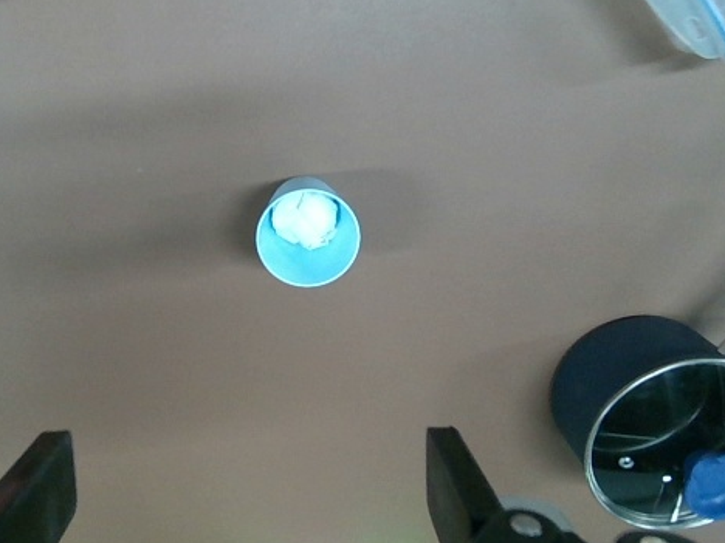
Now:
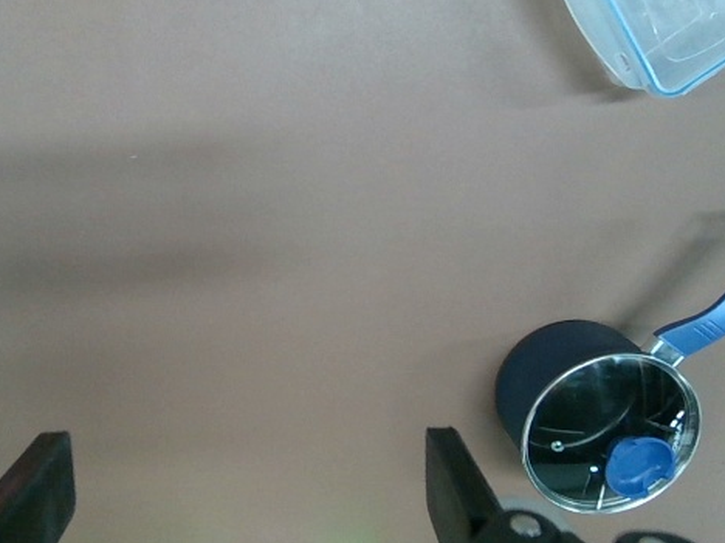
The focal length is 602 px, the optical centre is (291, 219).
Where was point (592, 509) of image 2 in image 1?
[664, 524]
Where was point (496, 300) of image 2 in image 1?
[549, 300]
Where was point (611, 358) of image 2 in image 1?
[686, 364]
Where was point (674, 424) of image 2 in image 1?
out of view
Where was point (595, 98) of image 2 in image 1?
[657, 68]
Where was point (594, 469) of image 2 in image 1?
[666, 479]
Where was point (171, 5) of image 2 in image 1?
out of view
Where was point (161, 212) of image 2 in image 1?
[174, 228]
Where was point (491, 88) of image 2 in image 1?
[536, 66]
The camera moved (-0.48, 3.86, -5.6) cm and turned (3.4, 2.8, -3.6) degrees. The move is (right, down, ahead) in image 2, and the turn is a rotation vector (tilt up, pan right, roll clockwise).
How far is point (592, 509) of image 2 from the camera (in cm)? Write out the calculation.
Same point in image 1: (664, 524)
Lens distortion: small
Corrected for the turn = (664, 524) rotated by (-3.4, -2.8, 3.6) degrees = (615, 583)
Parallax in y = 583 − 509 = 74 px
Pixels from centre = 583 − 219 = 364 px
Depth = (focal length × move down − pixels from centre × move ahead) / parallax = (602 × 3.86 − 364 × (-5.6)) / 74 = (2323.72 − (-2038.4)) / 74 = 4362.12 / 74 = 58.9 cm
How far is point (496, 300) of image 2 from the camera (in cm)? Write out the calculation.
Same point in image 1: (549, 300)
Lens distortion: small
Corrected for the turn = (549, 300) rotated by (-3.4, -2.8, 3.6) degrees = (511, 350)
Parallax in y = 350 − 300 = 50 px
Pixels from centre = 350 − 219 = 131 px
Depth = (focal length × move down − pixels from centre × move ahead) / parallax = (602 × 3.86 − 131 × (-5.6)) / 50 = (2323.72 − (-733.6)) / 50 = 3057.32 / 50 = 61.1 cm
